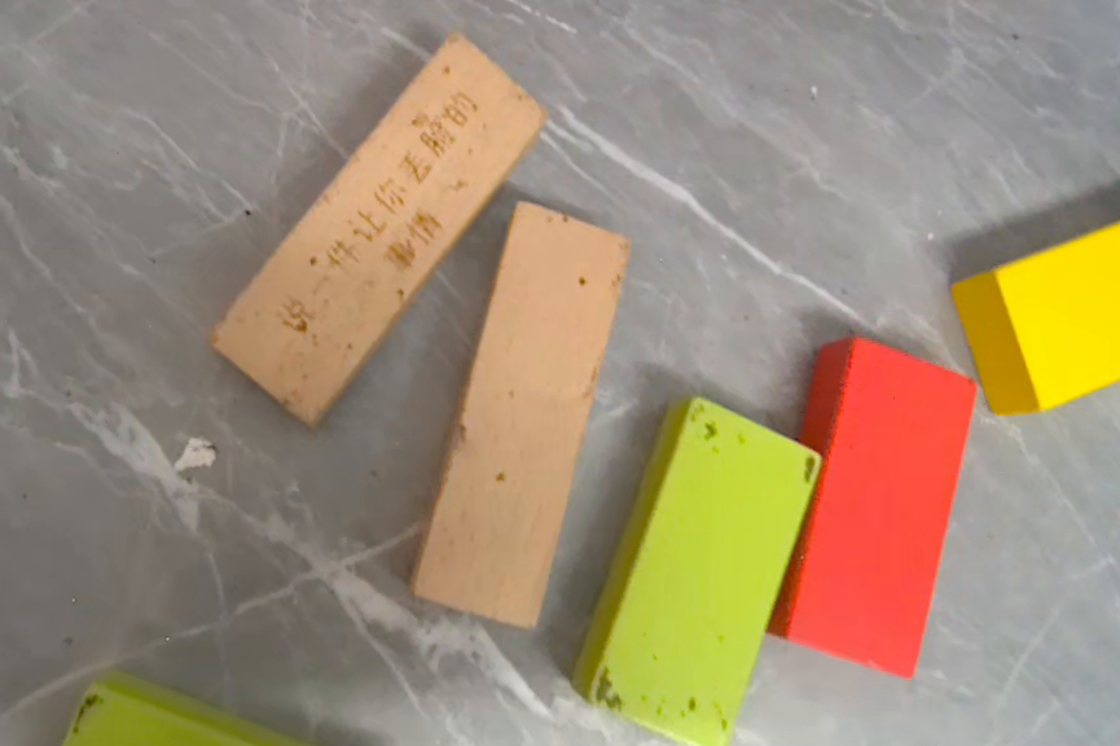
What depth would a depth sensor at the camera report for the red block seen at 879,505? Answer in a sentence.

In this image, the depth of the red block seen at 879,505 is roughly 178 mm.

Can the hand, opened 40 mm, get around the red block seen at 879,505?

Yes.

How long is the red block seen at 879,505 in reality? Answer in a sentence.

The longest measurement of the red block seen at 879,505 is around 60 mm.

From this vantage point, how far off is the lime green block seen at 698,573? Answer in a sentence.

The camera depth at the lime green block seen at 698,573 is 171 mm.

